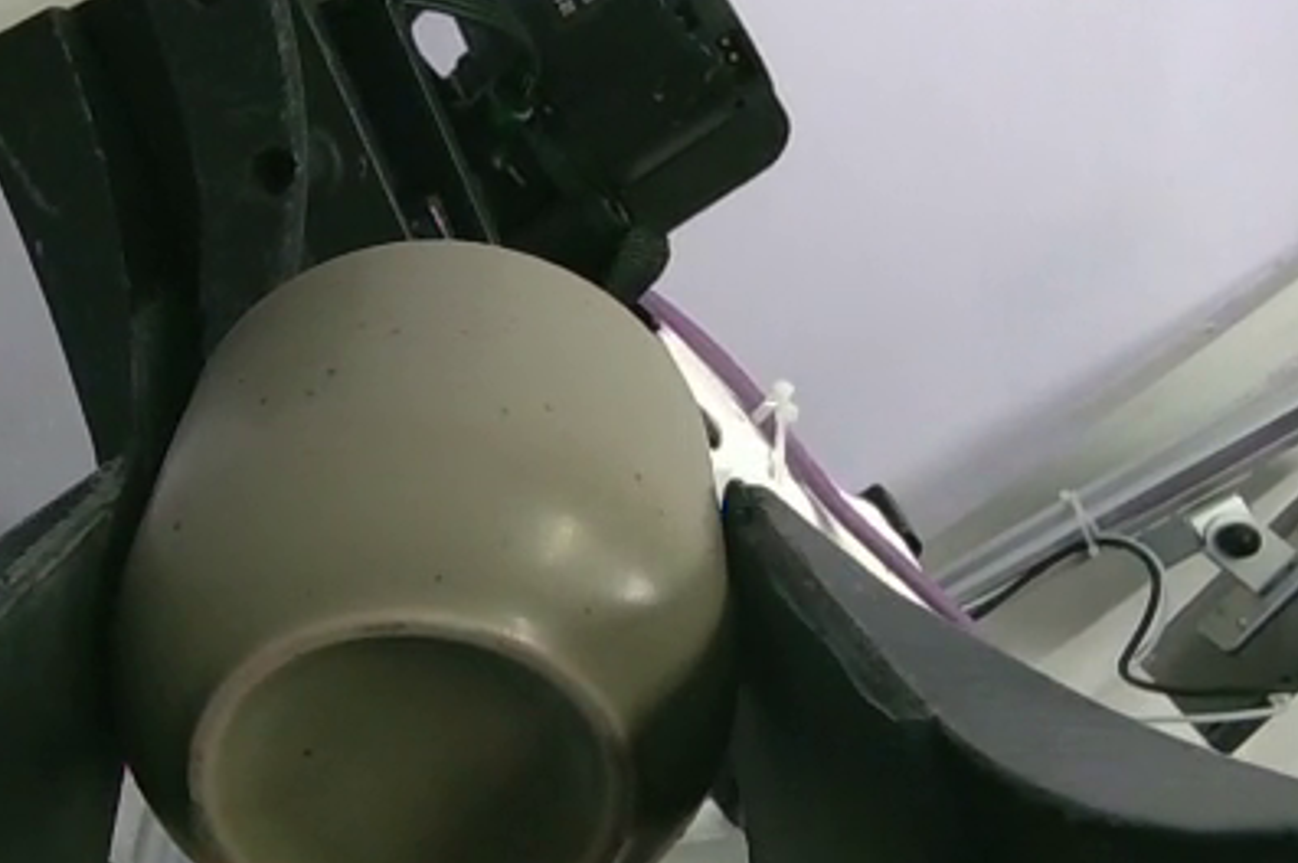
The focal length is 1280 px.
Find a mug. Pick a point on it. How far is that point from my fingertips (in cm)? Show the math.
Where the fingertips would meet: pixel (444, 504), depth ≈ 14.9 cm
Mug: pixel (423, 629), depth ≈ 10.3 cm
Forward = object depth - fingertip depth = 10.3 - 14.9 = -4.6 cm
Right of the fingertips ≈ 0.0 cm
Down from the fingertips ≈ 0.5 cm
Distance = √(forward² + right² + down²) = √((-4.6)² + 0.0² + 0.5²) = 4.6 cm
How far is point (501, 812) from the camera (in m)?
0.113
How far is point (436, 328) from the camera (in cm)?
12.5
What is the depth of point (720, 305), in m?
0.802
